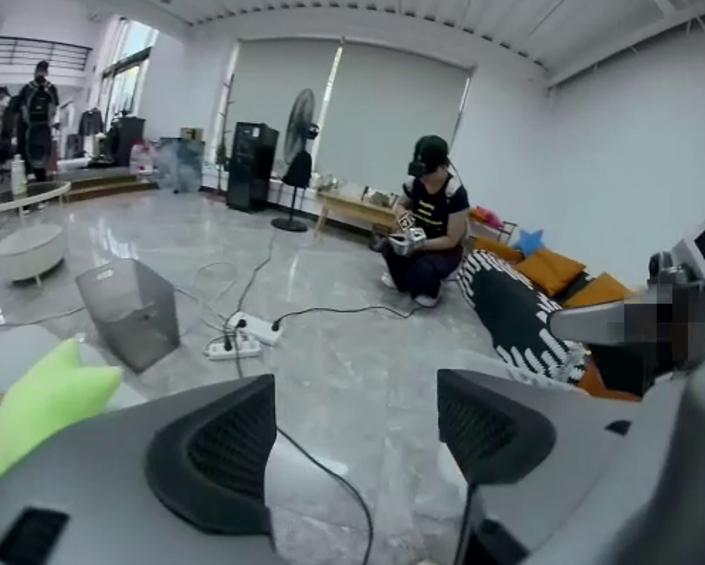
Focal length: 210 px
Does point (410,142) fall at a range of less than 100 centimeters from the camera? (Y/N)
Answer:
N.
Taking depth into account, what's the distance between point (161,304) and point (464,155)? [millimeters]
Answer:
Around 3011 millimeters, point to point.
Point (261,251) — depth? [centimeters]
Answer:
Point (261,251) sits about 151.9 centimeters away.
